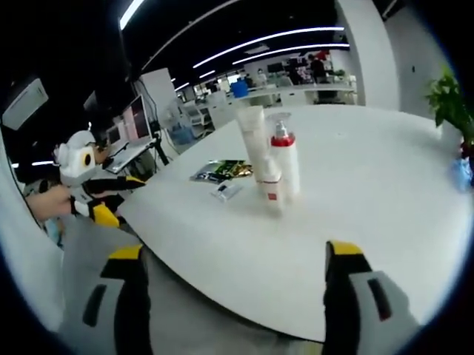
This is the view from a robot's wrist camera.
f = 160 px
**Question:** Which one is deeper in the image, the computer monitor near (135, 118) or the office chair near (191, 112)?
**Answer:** the office chair

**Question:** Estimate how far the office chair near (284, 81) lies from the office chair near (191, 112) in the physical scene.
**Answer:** About 2304 millimeters, straight-line.

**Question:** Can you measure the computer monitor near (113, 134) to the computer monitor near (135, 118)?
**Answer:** Best guess: 1013 millimeters.

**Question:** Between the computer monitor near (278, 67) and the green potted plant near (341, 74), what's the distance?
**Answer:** Roughly 2100 millimeters in a straight line.

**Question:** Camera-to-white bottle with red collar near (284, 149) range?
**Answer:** The white bottle with red collar near (284, 149) sits about 238 millimeters away.

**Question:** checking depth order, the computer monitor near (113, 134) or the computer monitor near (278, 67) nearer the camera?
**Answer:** That's the computer monitor near (113, 134).

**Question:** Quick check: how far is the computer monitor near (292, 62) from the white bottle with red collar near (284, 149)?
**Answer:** Estimated: 4982 millimeters.

